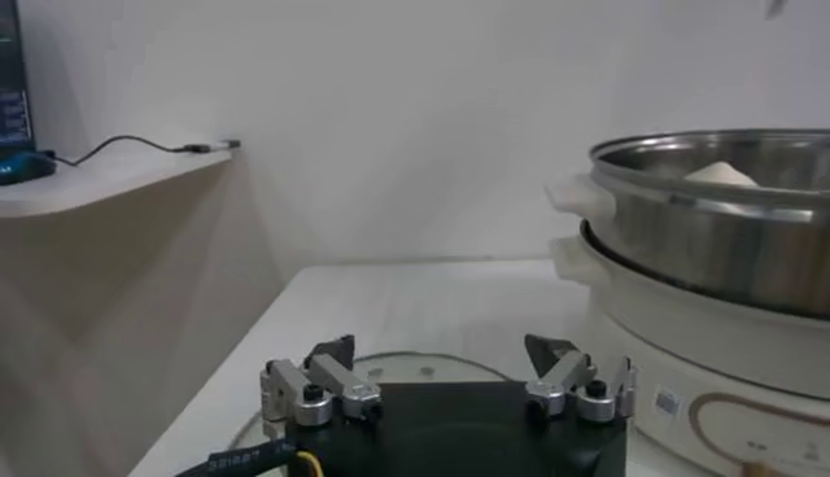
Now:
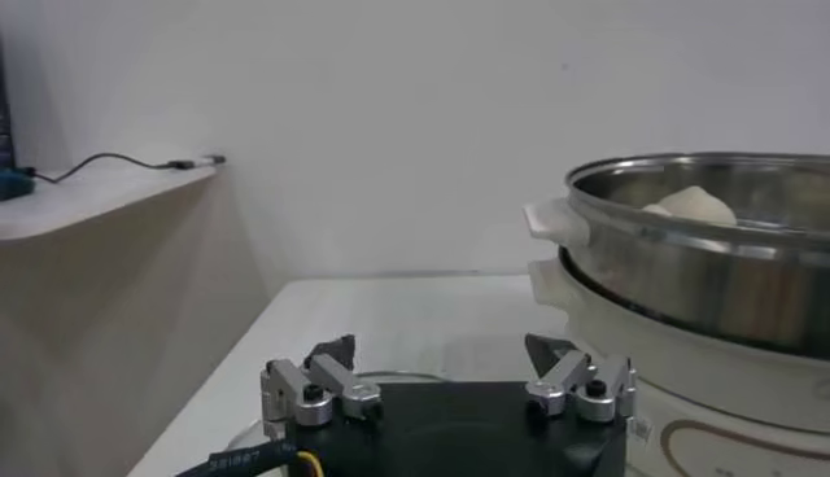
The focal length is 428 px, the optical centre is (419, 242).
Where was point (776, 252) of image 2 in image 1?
[813, 214]
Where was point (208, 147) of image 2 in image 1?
[220, 130]
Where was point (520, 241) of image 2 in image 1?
[536, 225]
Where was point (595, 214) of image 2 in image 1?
[621, 185]
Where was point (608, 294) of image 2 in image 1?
[634, 267]
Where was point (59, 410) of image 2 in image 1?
[78, 393]
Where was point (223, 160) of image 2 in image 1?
[238, 144]
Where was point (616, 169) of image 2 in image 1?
[640, 146]
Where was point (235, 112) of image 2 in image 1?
[250, 95]
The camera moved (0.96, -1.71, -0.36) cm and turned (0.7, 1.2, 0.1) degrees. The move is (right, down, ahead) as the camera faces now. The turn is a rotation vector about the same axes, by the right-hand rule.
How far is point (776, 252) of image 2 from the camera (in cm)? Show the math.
In image 1: (813, 214)
Lens distortion: small
Without the rotation = (813, 214) rotated by (-0.7, -1.2, -0.1) degrees = (796, 219)
Shift in y = 219 - 252 = -33 px
Pixels from centre = 219 - 242 = -23 px
Depth = (focal length * move down - pixels from centre * move ahead) / shift = (428 * (-1.71) - (-23) * (-0.36)) / (-33) = (-731.88 - 8.28) / (-33) = -740.16 / (-33) = 22.4 cm
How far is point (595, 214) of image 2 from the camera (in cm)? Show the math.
In image 1: (621, 185)
Lens distortion: small
Without the rotation = (621, 185) rotated by (-0.7, -1.2, -0.1) degrees = (610, 190)
Shift in y = 190 - 214 = -24 px
Pixels from centre = 190 - 242 = -52 px
Depth = (focal length * move down - pixels from centre * move ahead) / shift = (428 * (-1.71) - (-52) * (-0.36)) / (-24) = (-731.88 - 18.72) / (-24) = -750.6 / (-24) = 31.3 cm
